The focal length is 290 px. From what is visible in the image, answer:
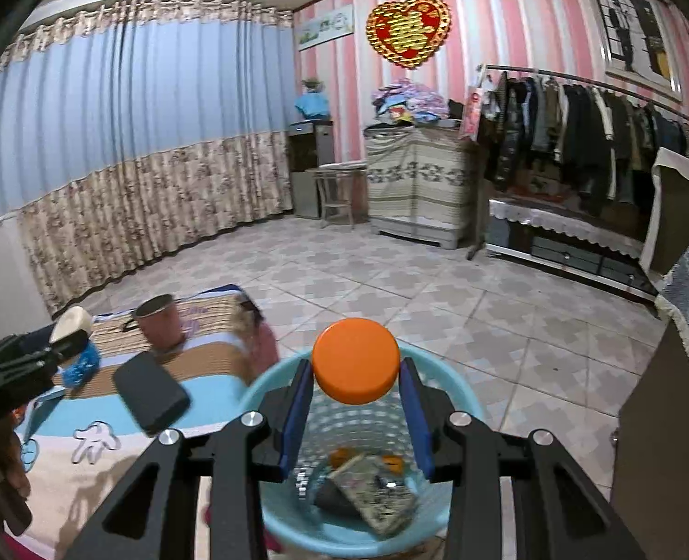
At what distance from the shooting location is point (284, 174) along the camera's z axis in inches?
117.07

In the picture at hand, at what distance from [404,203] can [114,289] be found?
95.31 inches

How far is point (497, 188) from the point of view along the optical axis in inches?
58.94

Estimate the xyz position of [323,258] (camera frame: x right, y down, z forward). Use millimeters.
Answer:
(-143, -151, 1953)

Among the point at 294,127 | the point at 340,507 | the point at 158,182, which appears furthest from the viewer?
the point at 294,127

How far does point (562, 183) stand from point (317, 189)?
2240 mm

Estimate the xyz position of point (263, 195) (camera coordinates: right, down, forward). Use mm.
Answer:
(-870, -912, 2885)

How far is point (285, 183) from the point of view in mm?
3021

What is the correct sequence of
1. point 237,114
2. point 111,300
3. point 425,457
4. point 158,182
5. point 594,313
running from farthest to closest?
point 237,114, point 158,182, point 111,300, point 594,313, point 425,457

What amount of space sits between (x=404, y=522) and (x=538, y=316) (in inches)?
49.55

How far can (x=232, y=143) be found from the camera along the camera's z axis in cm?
244.4

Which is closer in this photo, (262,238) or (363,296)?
(363,296)

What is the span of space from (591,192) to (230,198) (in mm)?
2986

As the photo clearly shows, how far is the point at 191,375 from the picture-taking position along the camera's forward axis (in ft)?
1.089

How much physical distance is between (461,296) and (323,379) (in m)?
1.418

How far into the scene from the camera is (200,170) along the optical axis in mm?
2303

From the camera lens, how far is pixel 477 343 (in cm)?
105.6

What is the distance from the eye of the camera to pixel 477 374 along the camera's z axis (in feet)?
2.979

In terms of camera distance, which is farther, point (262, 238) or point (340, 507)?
point (262, 238)

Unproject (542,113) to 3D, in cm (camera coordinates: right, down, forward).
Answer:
(110.2, -96.3, 111.2)

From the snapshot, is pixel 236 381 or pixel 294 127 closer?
pixel 236 381

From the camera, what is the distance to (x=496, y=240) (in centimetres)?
178.4

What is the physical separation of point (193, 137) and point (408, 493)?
286.8cm
